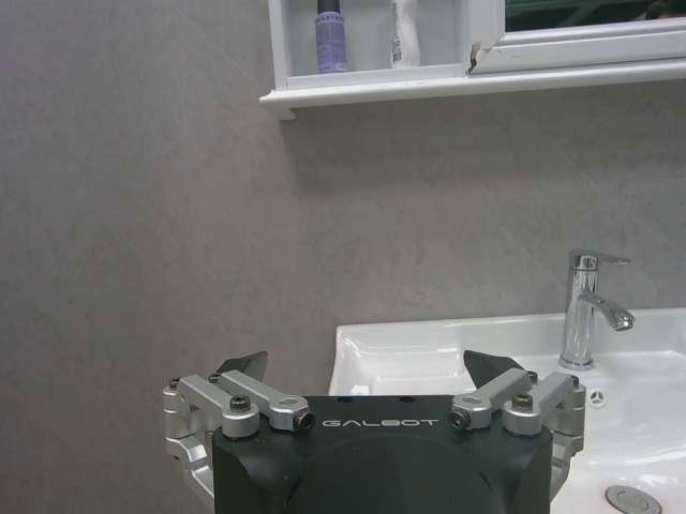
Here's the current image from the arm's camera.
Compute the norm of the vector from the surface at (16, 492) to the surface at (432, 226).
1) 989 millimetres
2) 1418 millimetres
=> 1)
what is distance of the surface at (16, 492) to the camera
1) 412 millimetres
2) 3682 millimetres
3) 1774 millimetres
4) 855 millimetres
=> 4)
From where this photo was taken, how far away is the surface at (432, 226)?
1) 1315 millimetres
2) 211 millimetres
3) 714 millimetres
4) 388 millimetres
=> 3)
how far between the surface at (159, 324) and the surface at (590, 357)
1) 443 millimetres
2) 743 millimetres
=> 2)
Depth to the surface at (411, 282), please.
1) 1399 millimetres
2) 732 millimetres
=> 2)
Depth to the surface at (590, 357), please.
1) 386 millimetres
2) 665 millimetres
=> 2)
